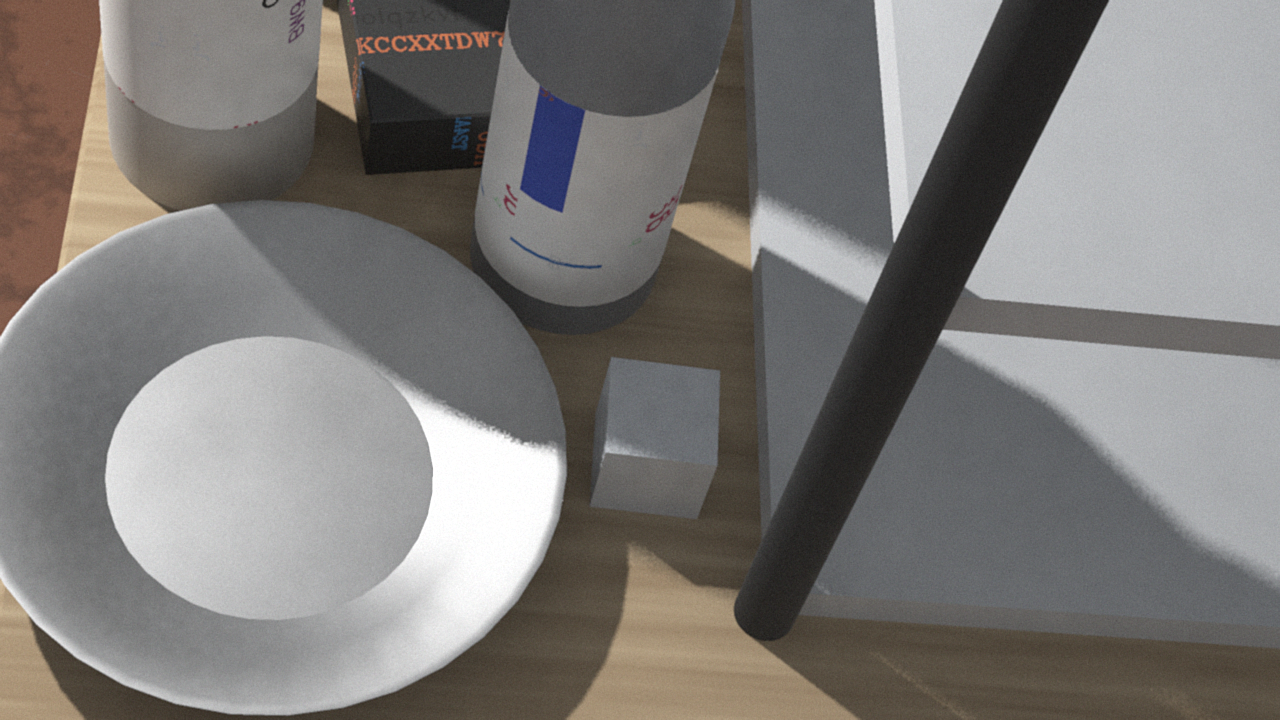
<question>Work out how far the cube at x=655, y=438 is from the camera's viewpoint.
[A] 586 millimetres
[B] 270 millimetres
[C] 398 millimetres
[D] 184 millimetres</question>
<answer>A</answer>
<question>Work out how far the surface at x=339, y=69 is from the camera's viewpoint.
[A] 385 millimetres
[B] 1182 millimetres
[C] 674 millimetres
[D] 220 millimetres</question>
<answer>C</answer>
<question>Work out how far the plate at x=272, y=457 is from the camera's viewpoint.
[A] 152 millimetres
[B] 301 millimetres
[C] 594 millimetres</question>
<answer>C</answer>
<question>Work out how far the surface at x=1270, y=406 is from the camera's viewpoint.
[A] 647 millimetres
[B] 1355 millimetres</question>
<answer>A</answer>
<question>Work out how far the surface at x=231, y=11 is from the camera's viewpoint.
[A] 565 millimetres
[B] 1054 millimetres</question>
<answer>A</answer>
